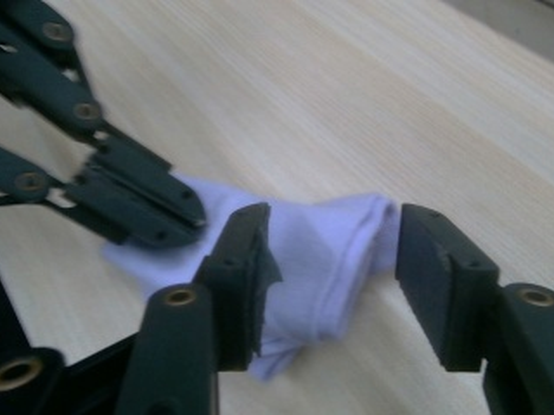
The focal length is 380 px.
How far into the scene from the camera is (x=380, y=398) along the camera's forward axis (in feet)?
0.39

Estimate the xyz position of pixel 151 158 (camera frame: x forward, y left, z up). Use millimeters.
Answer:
(128, 42, 16)

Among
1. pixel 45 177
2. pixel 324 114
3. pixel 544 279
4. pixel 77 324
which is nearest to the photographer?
pixel 45 177

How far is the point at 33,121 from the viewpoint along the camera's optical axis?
197 millimetres

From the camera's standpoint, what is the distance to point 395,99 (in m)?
0.17

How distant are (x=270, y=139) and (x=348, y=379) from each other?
0.10 metres

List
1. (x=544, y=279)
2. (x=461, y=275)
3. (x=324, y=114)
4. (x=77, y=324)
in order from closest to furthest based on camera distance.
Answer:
(x=461, y=275) < (x=544, y=279) < (x=77, y=324) < (x=324, y=114)

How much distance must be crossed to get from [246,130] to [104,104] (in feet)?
0.26

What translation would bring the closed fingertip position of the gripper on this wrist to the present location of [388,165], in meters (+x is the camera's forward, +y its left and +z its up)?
(0.044, -0.031, 0.024)

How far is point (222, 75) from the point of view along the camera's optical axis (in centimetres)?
19.2

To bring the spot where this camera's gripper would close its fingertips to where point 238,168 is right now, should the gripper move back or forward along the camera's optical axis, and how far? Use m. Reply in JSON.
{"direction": "forward", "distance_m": 0.054}

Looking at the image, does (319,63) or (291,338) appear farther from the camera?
(319,63)

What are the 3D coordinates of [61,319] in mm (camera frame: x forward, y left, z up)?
(148, 82, -43)

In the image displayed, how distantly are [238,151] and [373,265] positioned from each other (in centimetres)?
7.9

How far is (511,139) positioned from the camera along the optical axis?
151mm

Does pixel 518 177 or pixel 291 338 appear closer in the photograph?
pixel 291 338

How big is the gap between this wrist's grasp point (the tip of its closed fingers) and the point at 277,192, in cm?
5.0

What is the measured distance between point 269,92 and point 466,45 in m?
0.10

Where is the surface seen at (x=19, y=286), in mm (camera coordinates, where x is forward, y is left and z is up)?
(157, 103, -32)

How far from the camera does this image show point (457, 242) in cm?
7.4

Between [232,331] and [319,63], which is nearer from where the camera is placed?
[232,331]

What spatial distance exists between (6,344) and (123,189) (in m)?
0.20

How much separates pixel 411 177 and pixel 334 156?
0.03m

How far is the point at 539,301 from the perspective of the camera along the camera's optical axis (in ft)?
0.20

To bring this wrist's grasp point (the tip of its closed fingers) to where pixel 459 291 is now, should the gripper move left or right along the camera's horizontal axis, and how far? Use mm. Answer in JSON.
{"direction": "right", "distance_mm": 17}

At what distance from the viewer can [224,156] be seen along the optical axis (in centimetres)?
17.0

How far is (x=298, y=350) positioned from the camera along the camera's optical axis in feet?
0.42
